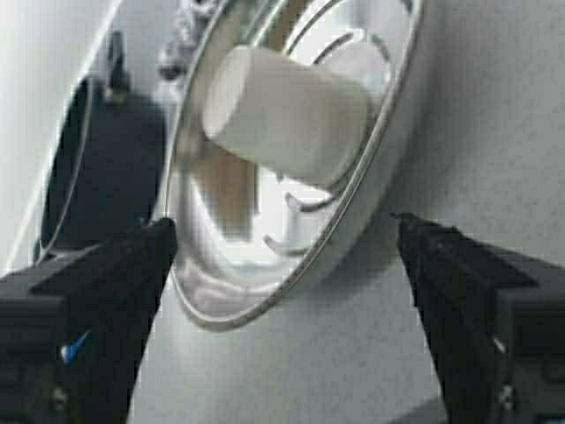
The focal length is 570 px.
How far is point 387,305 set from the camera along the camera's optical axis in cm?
28.4

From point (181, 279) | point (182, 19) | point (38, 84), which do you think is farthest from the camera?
point (38, 84)

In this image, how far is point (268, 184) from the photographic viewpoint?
0.42 metres

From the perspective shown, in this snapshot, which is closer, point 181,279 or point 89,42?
point 181,279

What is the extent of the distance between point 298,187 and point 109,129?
0.35 meters

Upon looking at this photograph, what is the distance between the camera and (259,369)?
14.60 inches

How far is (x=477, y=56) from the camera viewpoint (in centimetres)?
27.5

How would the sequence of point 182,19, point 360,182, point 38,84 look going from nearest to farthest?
point 360,182 < point 182,19 < point 38,84

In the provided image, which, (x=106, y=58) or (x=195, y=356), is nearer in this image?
(x=195, y=356)

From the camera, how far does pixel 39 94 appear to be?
0.82 m

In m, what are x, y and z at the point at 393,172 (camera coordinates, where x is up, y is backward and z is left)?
(0.015, -0.304, -0.045)

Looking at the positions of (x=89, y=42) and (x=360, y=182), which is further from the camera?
(x=89, y=42)

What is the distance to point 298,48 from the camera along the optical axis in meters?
0.44

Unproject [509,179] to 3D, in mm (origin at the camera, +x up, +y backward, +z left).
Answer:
(9, -239, -85)

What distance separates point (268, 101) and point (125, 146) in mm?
387

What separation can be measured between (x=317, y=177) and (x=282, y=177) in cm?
5.7

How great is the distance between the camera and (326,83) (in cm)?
34.4

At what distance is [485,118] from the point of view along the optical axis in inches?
10.24

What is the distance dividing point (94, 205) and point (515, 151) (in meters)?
0.54

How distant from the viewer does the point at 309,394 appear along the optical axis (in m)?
0.32

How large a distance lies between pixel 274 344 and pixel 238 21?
0.856ft

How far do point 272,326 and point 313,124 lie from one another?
0.14 m

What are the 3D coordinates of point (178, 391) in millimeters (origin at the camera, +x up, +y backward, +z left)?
(-160, -473, 108)
